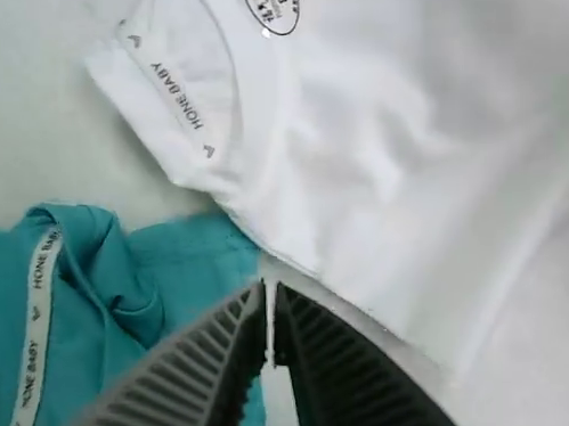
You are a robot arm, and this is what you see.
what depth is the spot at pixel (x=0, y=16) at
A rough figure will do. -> 244 mm
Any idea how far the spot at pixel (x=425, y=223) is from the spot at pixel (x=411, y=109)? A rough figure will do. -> 49 mm
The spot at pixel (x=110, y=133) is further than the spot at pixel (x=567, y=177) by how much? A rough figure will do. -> 40 mm
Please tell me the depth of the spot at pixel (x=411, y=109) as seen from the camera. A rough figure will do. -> 213 mm
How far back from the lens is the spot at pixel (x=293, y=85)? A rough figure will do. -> 220 mm
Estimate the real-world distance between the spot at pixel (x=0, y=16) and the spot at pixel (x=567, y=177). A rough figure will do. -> 261 mm
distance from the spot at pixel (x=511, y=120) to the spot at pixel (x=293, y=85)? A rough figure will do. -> 90 mm
